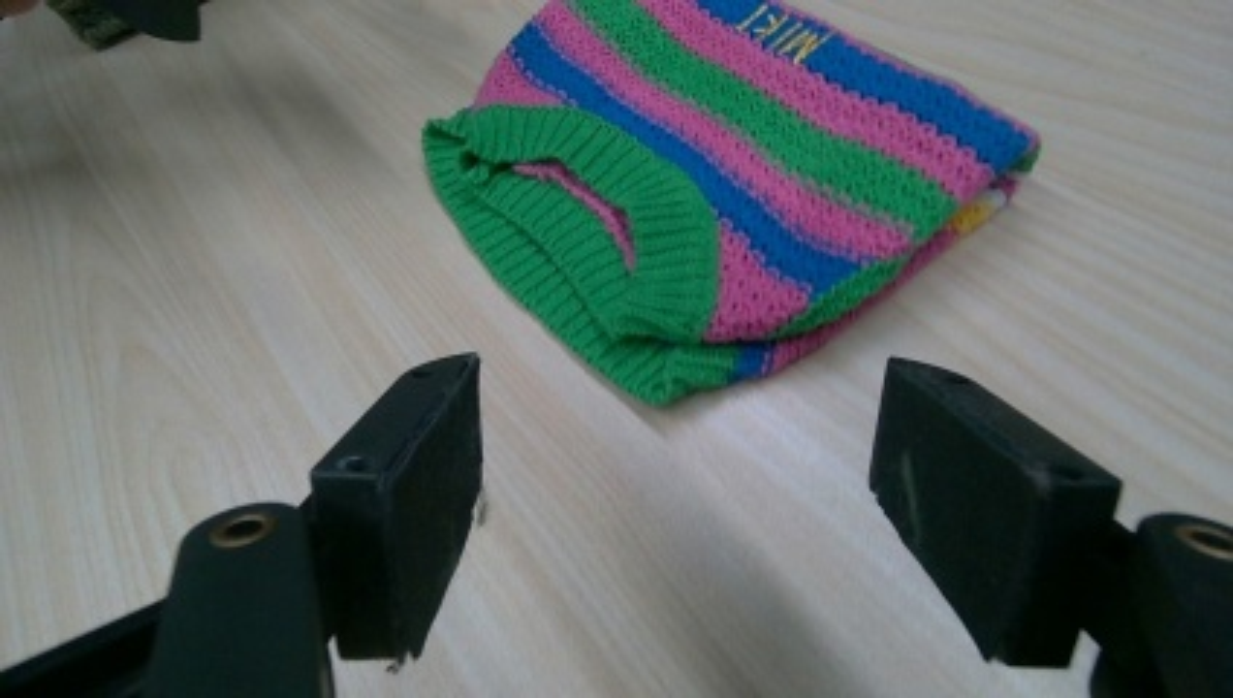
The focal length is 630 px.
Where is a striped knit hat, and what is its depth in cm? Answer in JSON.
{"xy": [705, 167], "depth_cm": 18.6}
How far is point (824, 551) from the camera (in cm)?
14.2
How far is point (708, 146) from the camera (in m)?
0.19
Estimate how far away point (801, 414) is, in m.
0.16
